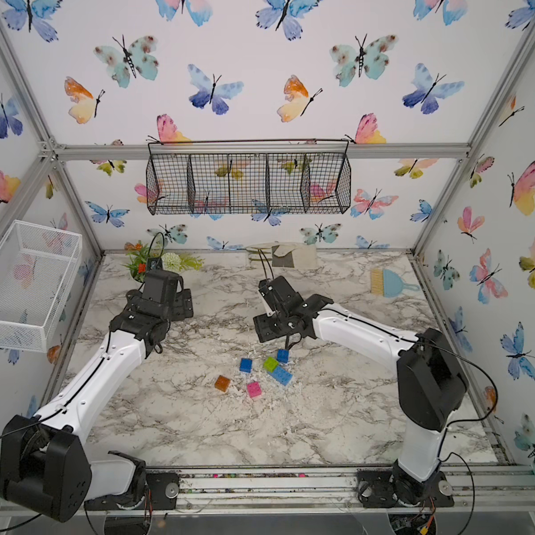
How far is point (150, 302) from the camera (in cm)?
62.6
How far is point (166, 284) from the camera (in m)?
0.632
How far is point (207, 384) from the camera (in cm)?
91.8
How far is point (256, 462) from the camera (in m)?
0.796
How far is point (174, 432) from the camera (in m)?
0.838
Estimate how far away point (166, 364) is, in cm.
95.4
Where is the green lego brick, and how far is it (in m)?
(270, 364), 0.918 m
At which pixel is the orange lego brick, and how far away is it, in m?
(222, 383), 0.900 m
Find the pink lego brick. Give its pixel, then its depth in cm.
(253, 388), 88.9 cm
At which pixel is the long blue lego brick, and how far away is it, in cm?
(280, 374), 92.1 cm
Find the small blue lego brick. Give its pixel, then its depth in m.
(245, 365), 0.933 m
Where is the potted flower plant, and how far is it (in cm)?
(139, 254), 98.3 cm
